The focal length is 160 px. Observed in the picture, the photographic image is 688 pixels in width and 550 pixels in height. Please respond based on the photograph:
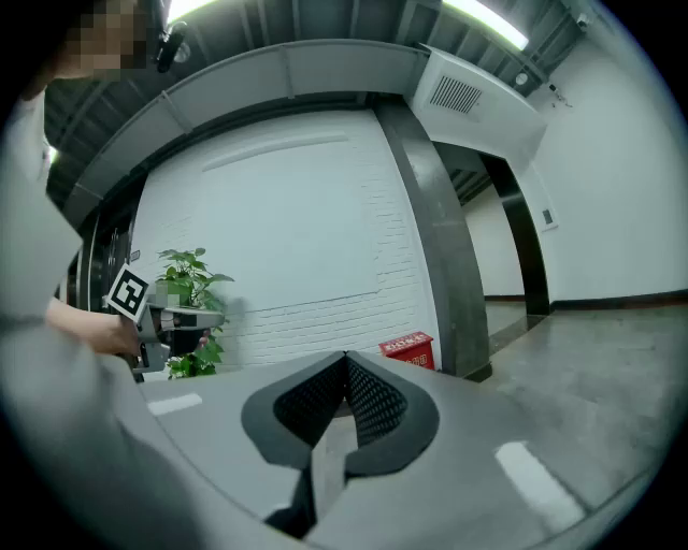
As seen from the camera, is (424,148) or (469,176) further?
(469,176)

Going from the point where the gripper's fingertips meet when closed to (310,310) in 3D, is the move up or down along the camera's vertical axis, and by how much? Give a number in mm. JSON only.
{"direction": "down", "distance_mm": 235}

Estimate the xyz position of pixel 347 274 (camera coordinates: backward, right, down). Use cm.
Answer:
(-127.1, 1.7, 0.5)

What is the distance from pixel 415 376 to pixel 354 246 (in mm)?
1257

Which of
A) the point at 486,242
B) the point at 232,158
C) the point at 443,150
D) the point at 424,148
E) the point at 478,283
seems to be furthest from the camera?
the point at 486,242

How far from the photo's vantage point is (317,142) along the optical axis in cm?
139.3

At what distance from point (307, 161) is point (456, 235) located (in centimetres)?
148.1

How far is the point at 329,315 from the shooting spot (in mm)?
1231

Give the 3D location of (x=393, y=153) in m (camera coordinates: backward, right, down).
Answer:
(-1.373, 0.484, -1.211)

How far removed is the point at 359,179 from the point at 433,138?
1.19m

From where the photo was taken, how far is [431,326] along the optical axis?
1256mm

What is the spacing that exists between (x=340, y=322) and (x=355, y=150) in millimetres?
1630

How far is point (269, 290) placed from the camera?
1218 mm

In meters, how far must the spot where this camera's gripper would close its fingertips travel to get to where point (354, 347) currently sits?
1.23

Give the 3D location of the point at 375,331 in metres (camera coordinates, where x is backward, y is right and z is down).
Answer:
(-1.240, 0.239, 0.459)

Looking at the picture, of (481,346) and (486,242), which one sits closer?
(481,346)

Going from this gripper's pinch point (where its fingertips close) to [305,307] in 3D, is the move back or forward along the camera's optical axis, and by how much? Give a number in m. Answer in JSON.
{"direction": "forward", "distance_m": 1.118}

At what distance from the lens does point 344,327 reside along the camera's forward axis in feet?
4.03

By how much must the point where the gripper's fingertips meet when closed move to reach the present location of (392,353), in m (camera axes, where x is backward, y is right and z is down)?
(-0.901, 0.326, 0.488)

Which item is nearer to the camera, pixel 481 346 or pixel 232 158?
pixel 481 346

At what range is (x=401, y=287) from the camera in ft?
4.23

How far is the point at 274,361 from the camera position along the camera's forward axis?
1.16m

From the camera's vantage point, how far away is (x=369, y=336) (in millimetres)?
1232

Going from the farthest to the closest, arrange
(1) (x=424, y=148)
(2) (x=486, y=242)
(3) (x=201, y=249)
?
1. (2) (x=486, y=242)
2. (1) (x=424, y=148)
3. (3) (x=201, y=249)

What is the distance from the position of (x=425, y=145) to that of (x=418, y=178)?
0.46m

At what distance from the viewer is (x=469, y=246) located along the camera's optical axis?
1.13 m

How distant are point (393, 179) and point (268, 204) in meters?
1.18
